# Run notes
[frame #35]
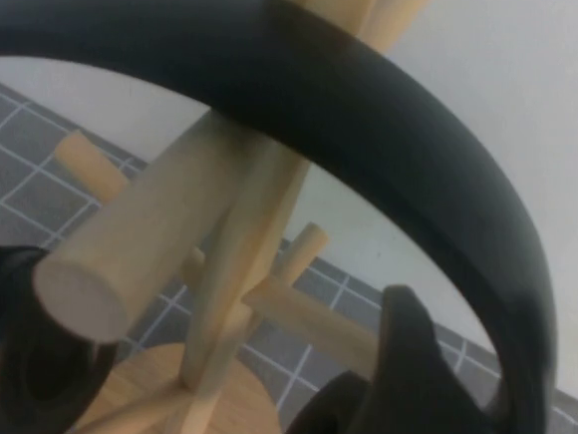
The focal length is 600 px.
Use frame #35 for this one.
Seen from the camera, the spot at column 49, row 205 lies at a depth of 458 mm.
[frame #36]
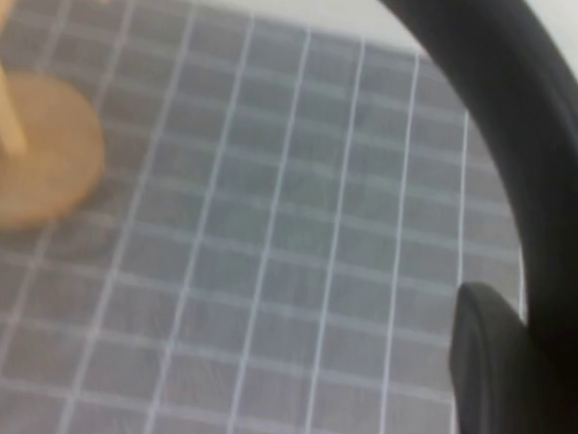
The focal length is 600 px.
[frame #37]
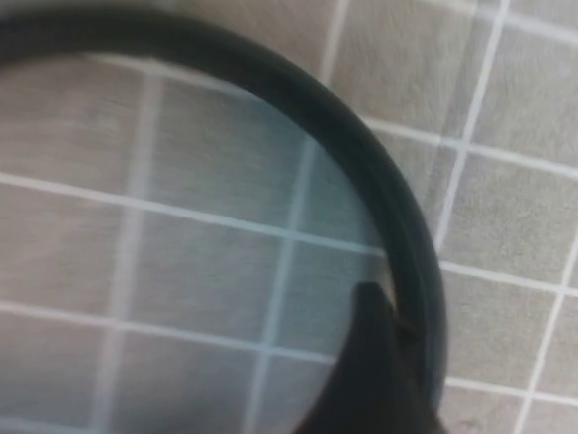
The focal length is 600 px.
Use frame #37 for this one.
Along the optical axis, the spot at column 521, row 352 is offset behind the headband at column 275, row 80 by 46 mm.
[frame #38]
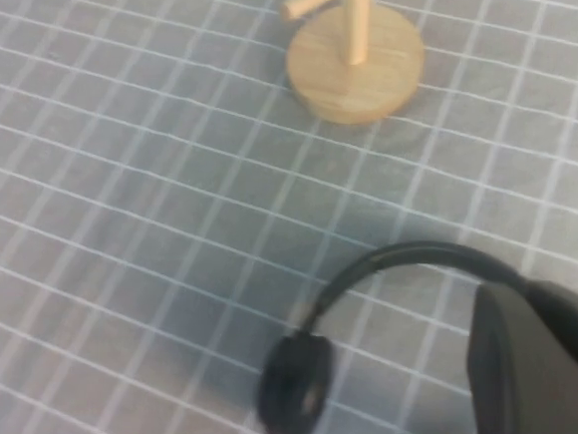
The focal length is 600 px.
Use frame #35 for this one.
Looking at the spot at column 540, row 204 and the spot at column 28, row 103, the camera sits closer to the spot at column 540, row 204.
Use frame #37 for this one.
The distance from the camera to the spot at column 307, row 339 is 205 mm.
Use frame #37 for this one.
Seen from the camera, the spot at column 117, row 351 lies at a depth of 196 mm.
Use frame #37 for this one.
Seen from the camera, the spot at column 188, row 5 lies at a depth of 177 mm.
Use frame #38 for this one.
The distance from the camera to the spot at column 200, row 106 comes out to 546 mm.
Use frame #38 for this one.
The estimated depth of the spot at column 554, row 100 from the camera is 505 mm.
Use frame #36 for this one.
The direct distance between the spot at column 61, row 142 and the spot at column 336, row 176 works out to 202 mm.
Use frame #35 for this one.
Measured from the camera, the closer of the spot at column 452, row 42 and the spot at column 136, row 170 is the spot at column 452, row 42.
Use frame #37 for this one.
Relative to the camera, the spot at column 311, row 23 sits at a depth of 183 mm.
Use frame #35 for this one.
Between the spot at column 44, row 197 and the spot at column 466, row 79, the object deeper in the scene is the spot at column 44, row 197.
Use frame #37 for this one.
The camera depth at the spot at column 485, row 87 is 197 mm.
